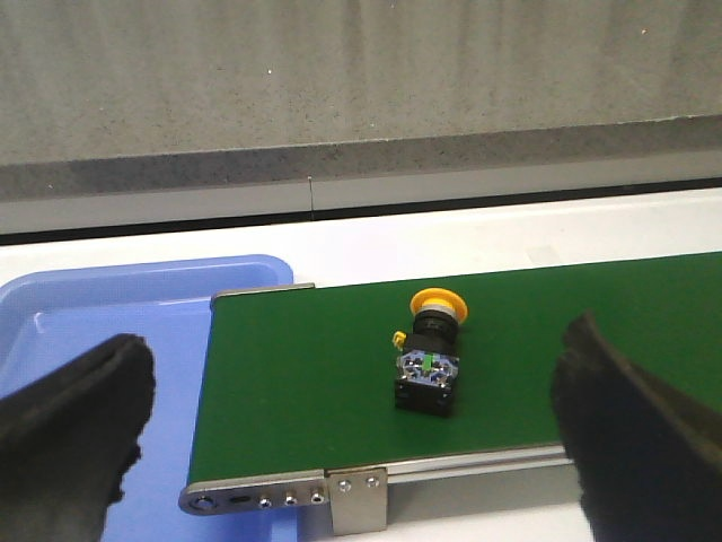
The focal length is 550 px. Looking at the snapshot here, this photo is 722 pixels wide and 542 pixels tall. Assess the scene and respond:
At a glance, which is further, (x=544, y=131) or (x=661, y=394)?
(x=544, y=131)

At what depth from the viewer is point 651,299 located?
0.401 m

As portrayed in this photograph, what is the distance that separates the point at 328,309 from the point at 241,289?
0.228 ft

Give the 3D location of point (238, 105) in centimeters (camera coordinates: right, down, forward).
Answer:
(-13.7, -15.6, 61.6)

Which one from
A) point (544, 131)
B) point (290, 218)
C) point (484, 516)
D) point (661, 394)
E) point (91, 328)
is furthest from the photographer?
point (290, 218)

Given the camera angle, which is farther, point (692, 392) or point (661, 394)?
point (692, 392)

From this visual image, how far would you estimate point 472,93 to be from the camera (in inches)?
25.03

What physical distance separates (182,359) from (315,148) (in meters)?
0.233

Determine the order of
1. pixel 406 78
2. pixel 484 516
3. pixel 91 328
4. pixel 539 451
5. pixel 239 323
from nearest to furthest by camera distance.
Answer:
pixel 539 451, pixel 484 516, pixel 239 323, pixel 91 328, pixel 406 78

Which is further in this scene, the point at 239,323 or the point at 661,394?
the point at 239,323

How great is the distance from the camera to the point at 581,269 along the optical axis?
1.401 feet

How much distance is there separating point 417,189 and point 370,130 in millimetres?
82

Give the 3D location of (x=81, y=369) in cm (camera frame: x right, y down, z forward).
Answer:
(-4.1, 1.8, 8.2)

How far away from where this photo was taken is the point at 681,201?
0.614 meters

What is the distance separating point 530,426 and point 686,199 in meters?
0.422

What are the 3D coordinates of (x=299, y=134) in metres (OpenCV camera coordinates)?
(-0.063, -0.112, 0.559)

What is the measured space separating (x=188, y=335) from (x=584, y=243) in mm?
391

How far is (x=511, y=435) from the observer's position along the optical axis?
0.321 m

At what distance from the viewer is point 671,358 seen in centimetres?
35.9

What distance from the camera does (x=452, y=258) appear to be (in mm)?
550

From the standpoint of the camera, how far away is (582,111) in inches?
23.28

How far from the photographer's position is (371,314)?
399 mm

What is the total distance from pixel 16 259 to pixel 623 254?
60.5 cm
